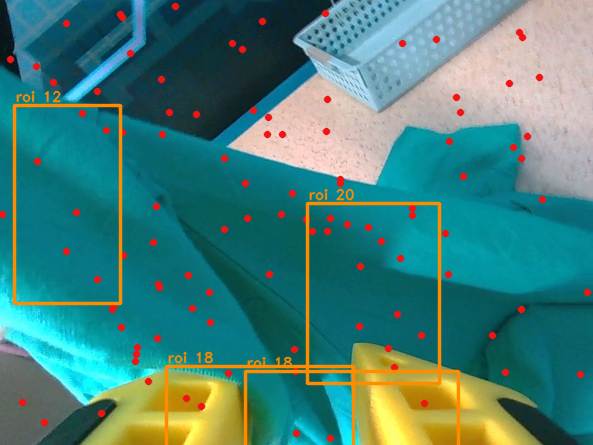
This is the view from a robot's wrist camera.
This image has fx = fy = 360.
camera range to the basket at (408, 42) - 45.9 centimeters
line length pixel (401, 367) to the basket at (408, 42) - 48.1 centimeters
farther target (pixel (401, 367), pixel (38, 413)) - pixel (38, 413)
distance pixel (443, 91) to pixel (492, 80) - 5.8 centimeters
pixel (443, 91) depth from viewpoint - 47.5 centimeters
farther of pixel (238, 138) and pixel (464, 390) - pixel (238, 138)
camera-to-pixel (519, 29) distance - 47.3 centimeters
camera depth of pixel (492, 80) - 44.5 centimeters
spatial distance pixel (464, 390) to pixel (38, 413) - 62.5 centimeters
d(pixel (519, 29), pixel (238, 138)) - 45.9 centimeters
